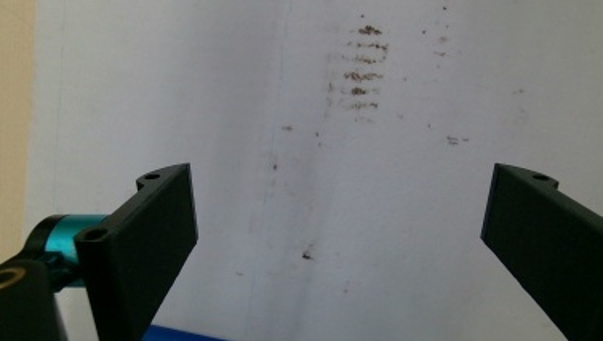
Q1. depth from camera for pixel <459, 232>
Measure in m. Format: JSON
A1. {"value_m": 0.265}

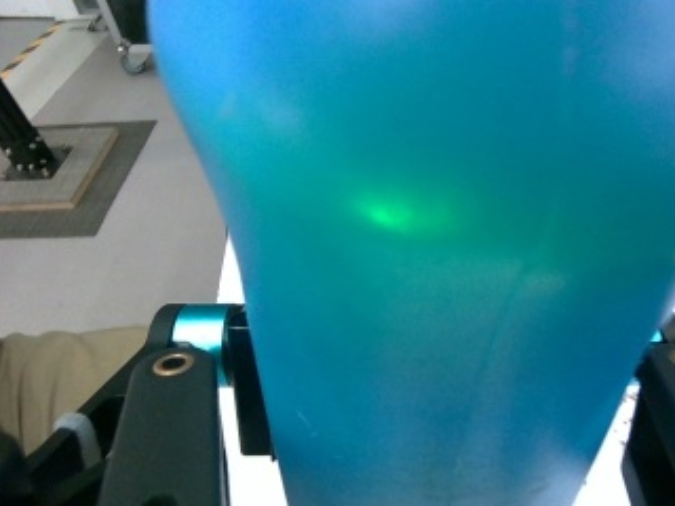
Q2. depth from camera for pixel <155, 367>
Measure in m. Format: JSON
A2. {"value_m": 0.071}

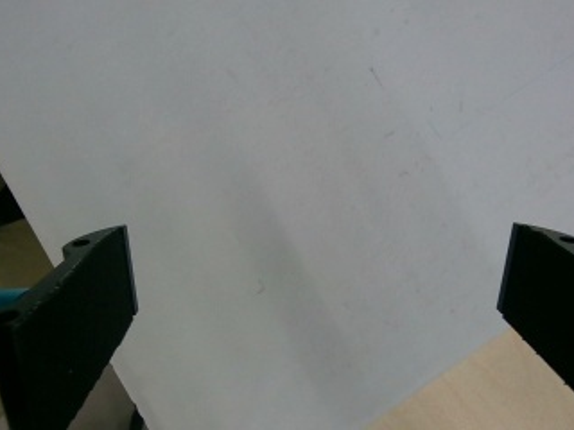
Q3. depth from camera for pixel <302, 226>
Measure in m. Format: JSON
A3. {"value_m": 0.247}

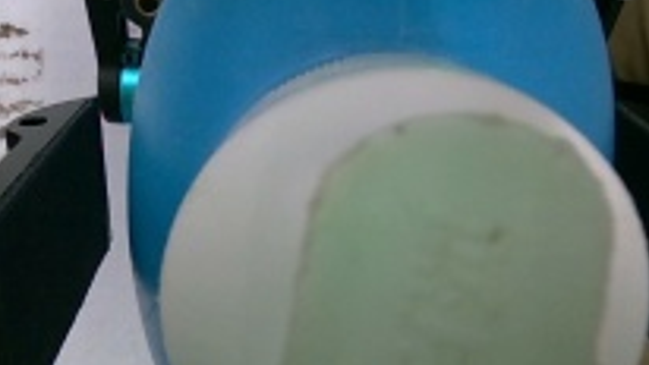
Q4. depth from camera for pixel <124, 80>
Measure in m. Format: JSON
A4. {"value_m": 0.135}

